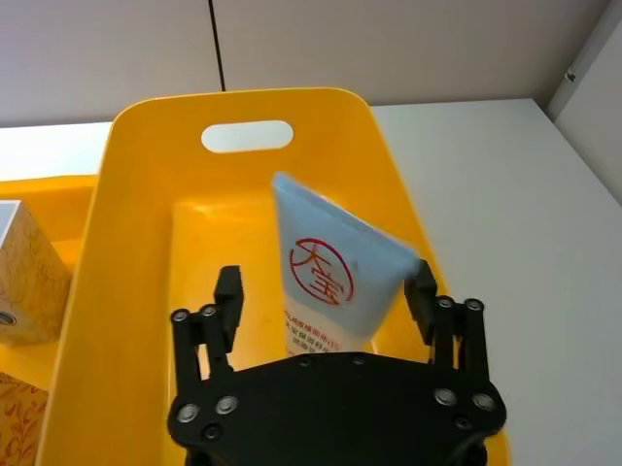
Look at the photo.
**Question:** At what distance from the camera does point <398, 45> appear, in inches?
**Answer:** 16.9in.

**Question:** Range to the blue tube seen at <340, 263>, in inches?
**Answer:** 6.4in.

**Question:** Point <98, 385> or point <396, 146>: which one is nearer the camera?
**Answer:** Point <98, 385>.

**Question:** How far does the camera sit from point <21, 445>, in inches?
**Answer:** 9.5in.

**Question:** Measured from the camera, is point <513, 220> farther than point <87, 305>? (yes/no)
**Answer:** Yes.

